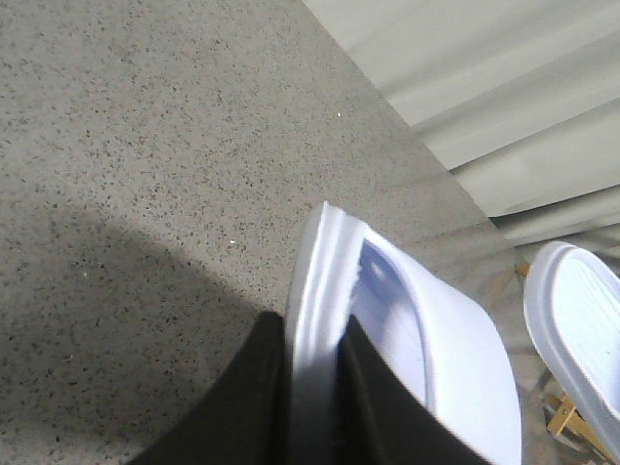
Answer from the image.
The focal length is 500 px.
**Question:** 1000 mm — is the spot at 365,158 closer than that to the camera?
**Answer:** yes

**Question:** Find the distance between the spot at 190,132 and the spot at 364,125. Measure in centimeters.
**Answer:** 28.5 cm

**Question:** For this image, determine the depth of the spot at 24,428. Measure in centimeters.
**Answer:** 21.9 cm

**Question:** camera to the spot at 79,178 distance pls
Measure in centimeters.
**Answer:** 26.8 cm

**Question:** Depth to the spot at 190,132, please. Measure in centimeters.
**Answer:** 34.4 cm

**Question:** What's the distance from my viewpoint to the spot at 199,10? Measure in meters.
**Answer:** 0.386 m

